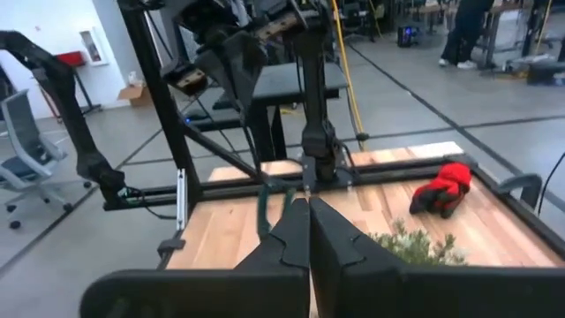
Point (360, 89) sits 4377 mm from the camera.
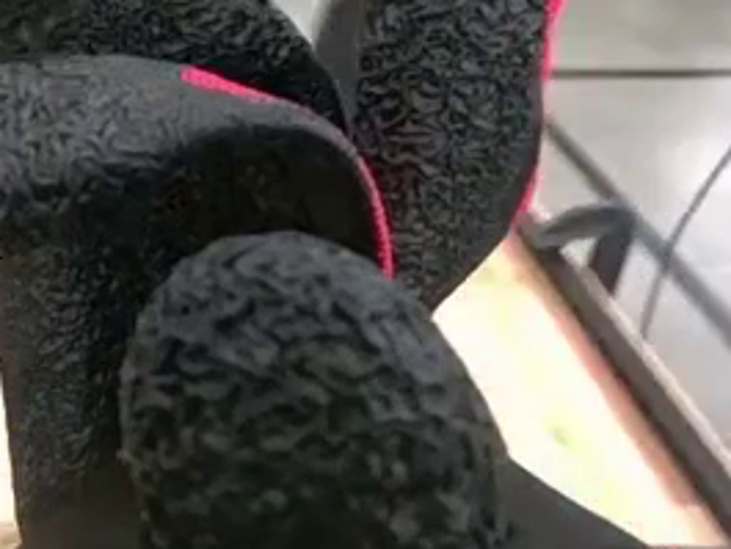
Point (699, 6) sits 4089 mm from the camera.
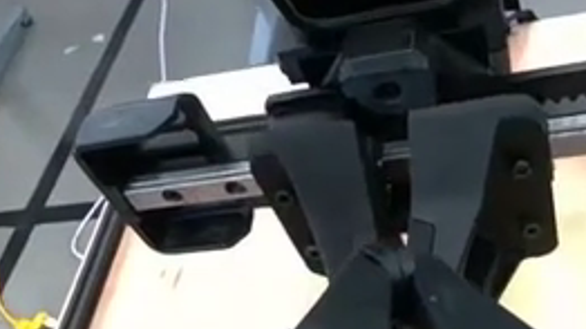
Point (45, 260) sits 2120 mm from the camera.
